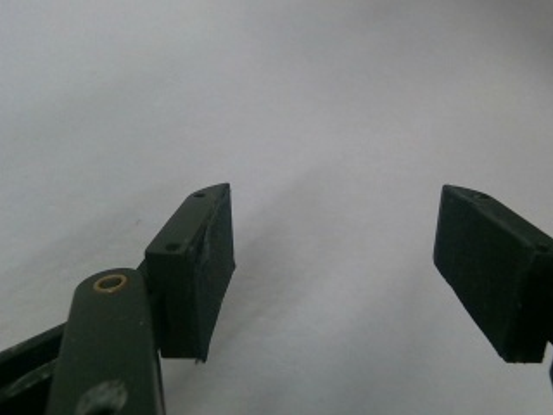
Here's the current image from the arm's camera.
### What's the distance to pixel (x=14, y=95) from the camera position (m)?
0.143

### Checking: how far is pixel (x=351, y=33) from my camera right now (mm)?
195

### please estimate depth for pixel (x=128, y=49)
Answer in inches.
6.4

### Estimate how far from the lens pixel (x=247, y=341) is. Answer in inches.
5.0

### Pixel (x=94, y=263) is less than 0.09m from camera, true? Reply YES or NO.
NO

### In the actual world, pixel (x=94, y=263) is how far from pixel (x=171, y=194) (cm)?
3.5

